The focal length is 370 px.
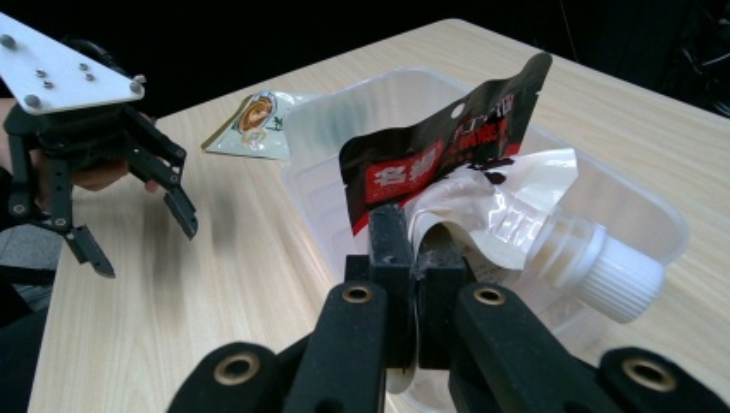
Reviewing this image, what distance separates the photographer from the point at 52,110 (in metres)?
0.21

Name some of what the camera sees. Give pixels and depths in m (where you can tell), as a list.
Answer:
- pouch (507, 214)
- tub (672, 226): 0.164 m

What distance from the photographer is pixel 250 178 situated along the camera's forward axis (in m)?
0.39

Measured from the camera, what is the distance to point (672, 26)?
1.02m

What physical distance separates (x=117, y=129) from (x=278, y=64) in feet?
2.74

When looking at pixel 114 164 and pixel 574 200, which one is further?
pixel 114 164

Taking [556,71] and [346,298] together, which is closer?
[346,298]

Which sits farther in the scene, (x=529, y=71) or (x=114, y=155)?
(x=114, y=155)

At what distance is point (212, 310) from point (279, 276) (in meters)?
0.05

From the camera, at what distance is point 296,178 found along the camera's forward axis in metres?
0.28

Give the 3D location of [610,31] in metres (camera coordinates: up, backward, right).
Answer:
(0.548, -1.151, 0.766)

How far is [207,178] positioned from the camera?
40.0cm

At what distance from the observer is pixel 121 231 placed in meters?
0.36

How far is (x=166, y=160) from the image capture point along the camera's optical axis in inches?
11.87

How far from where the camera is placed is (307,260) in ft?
0.97

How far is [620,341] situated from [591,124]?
0.23 metres

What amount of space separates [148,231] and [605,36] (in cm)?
138.5

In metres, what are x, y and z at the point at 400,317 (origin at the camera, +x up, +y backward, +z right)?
(-0.023, -0.078, 0.008)
